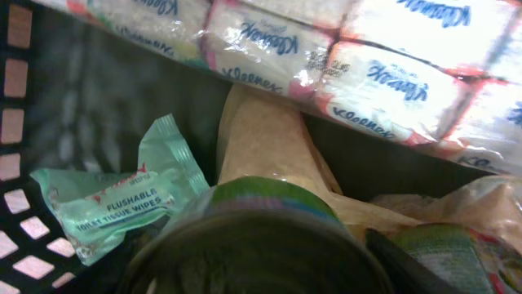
How about the small packet at (387,94), does it exceed 0.02 metres across? Answer: yes
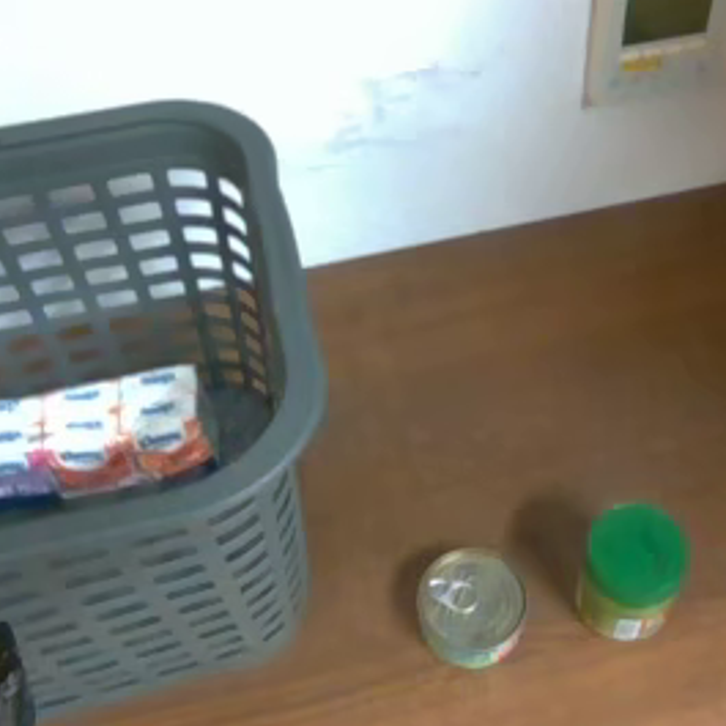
How about the container at (634,565), does it exceed 0.09 metres across? Answer: no
